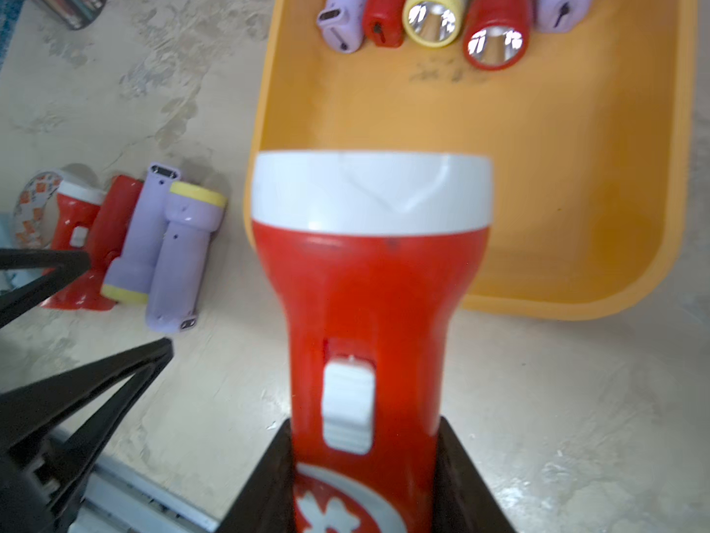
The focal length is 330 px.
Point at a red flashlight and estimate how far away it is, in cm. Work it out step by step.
Location: (501, 8)
Endpoints: (468, 10), (531, 19)
Apparent size = sqrt((531 - 468)^2 + (19 - 10)^2) = 64 px
Real size: about 4.4 cm
Distance = focal length * real size / apparent size = 330 * 4.4 / 64 = 22.7 cm
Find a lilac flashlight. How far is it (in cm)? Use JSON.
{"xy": [194, 206], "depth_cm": 28.6}
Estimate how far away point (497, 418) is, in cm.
23.5
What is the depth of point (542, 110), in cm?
25.3
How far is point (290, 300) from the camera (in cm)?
6.7
